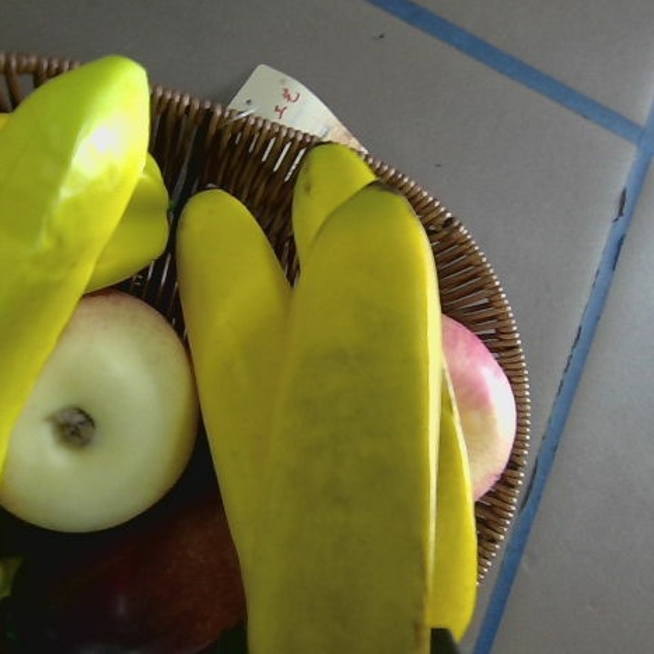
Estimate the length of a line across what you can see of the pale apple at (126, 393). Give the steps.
True size ≈ 7.4 cm
Edges: (58, 530), (164, 318)
Apparent size = √((164 - 58)² + (530 - 318)²) = 237 px
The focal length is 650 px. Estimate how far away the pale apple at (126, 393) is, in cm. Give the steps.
Distance = focal length × true size / apparent size = 650 × 7.4 / 237 = 20.3 cm
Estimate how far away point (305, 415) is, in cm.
12.9
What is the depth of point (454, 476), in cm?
15.7
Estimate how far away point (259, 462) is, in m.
0.17
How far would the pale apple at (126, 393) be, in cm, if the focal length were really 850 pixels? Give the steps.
Distance = focal length × true size / apparent size = 850 × 7.4 / 237 = 26.5 cm
